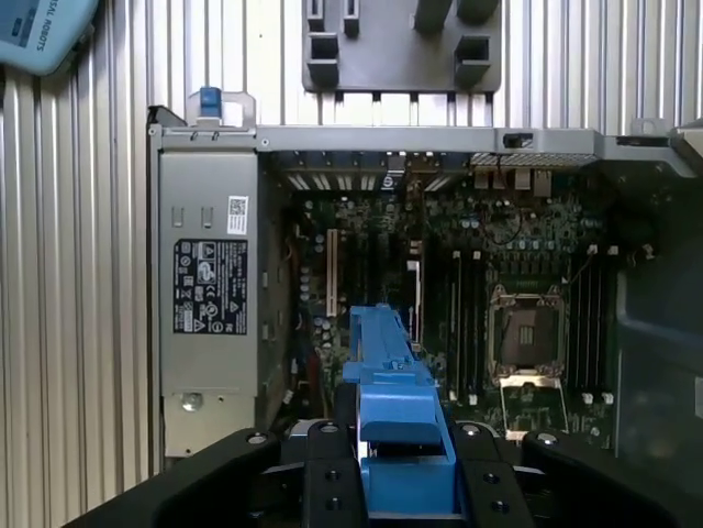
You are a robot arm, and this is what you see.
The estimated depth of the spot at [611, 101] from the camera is 18 inches.
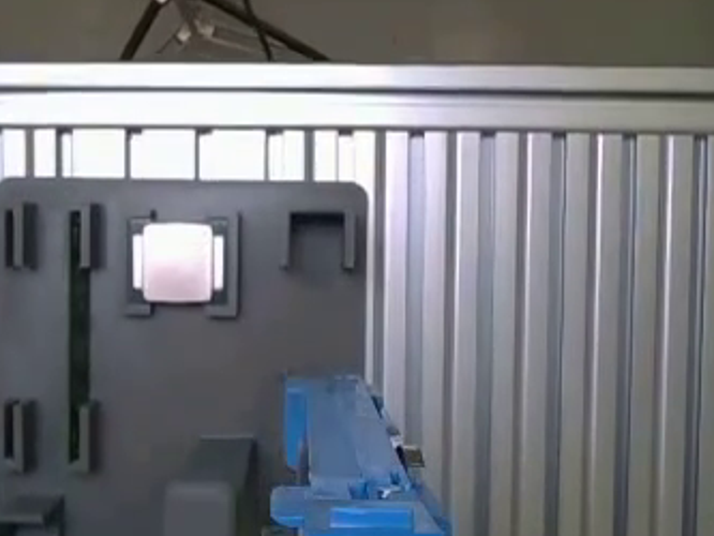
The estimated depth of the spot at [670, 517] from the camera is 19 inches.
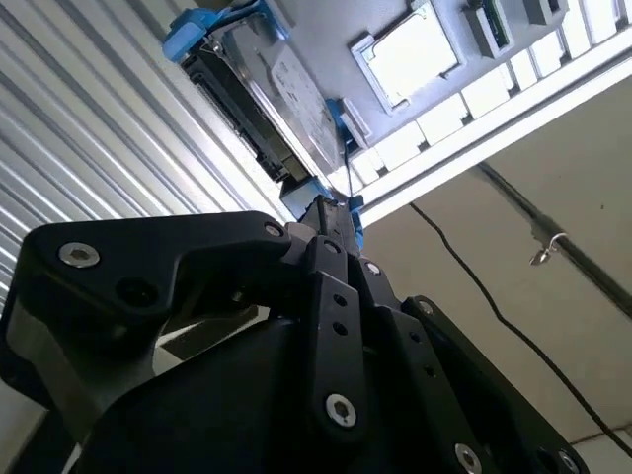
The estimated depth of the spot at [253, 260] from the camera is 4 inches.
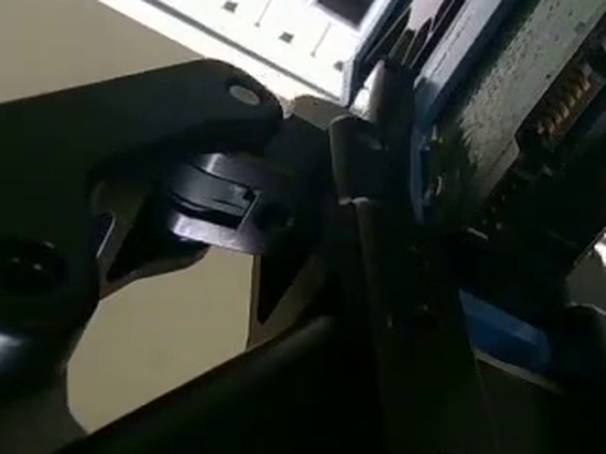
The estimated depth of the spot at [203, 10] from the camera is 19 inches.
